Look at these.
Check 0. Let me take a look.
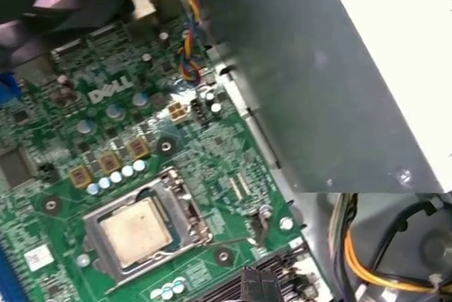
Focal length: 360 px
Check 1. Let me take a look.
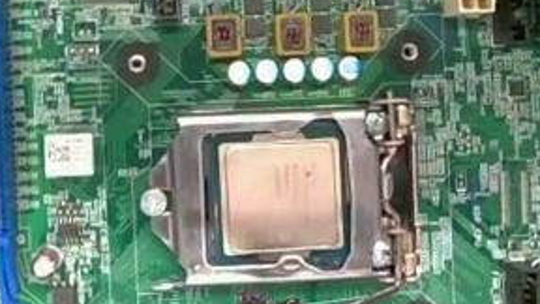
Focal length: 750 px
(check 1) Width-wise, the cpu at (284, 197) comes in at 3 centimeters.
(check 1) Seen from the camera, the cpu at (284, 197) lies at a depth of 20 centimeters.
